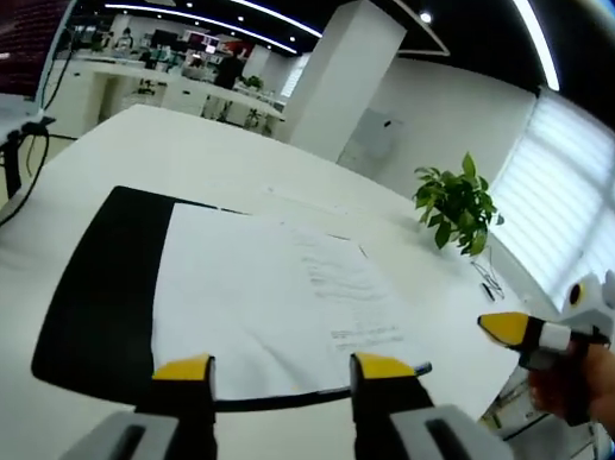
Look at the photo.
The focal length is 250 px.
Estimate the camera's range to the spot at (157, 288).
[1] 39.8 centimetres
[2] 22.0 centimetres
[2]
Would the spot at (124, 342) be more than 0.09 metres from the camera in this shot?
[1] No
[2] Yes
[2]
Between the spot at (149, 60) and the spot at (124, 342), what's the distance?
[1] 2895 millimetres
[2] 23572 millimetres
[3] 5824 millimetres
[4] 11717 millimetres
[3]
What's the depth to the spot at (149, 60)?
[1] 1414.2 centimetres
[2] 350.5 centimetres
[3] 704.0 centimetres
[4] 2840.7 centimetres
[2]
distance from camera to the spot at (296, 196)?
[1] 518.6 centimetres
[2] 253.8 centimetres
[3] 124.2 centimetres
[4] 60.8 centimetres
[4]
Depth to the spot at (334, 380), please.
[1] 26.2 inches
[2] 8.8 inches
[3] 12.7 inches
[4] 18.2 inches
[2]
